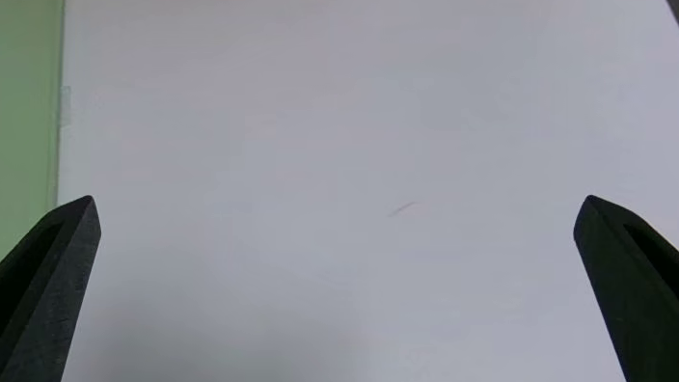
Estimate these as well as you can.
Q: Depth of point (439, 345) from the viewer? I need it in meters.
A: 0.325 meters.
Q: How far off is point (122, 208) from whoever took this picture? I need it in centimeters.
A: 35.7 centimeters.
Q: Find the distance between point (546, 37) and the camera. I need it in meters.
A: 0.424 meters.
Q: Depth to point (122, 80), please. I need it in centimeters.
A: 40.1 centimeters.
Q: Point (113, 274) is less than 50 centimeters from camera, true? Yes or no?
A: Yes.
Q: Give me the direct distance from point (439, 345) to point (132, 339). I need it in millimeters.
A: 162 millimeters.
